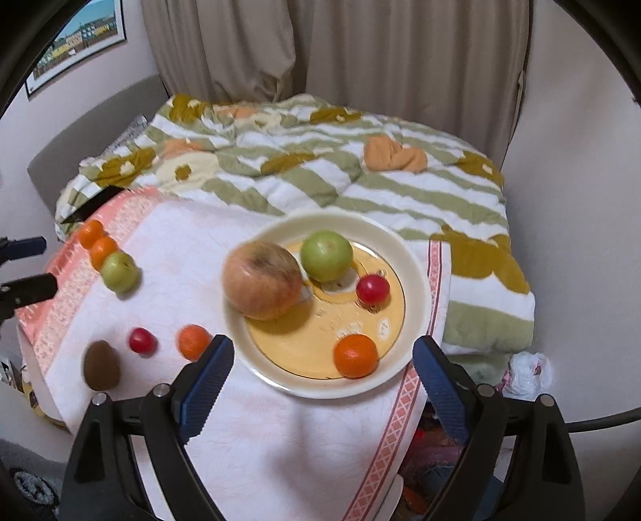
Query: Moving the small red fruit @ 143,342 away from the photo's centre by pulling: which side is the puller on, right or left?
Result: Left.
Query: Splitting the image with a vertical line between the green apple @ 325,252 and the small red fruit @ 143,342, is the small red fruit @ 143,342 in the left or right part?
Result: Left.
Query: If a gradient fades the image to black at its bottom edge, which of the small red fruit @ 143,342 or the green apple would be dimmed more?
Result: The small red fruit.
